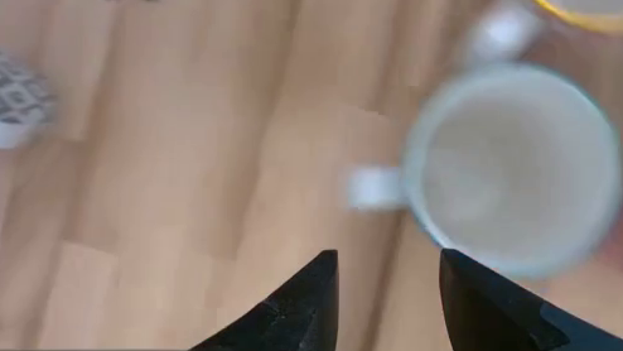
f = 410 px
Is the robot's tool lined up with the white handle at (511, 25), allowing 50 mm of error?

No

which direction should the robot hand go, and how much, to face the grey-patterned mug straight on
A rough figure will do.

234 mm left, 23 mm up

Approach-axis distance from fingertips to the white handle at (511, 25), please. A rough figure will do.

89 mm

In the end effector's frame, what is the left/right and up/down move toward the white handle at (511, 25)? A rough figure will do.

55 mm right, 62 mm up

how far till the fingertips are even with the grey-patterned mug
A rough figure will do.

162 mm

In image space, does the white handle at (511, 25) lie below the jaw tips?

No

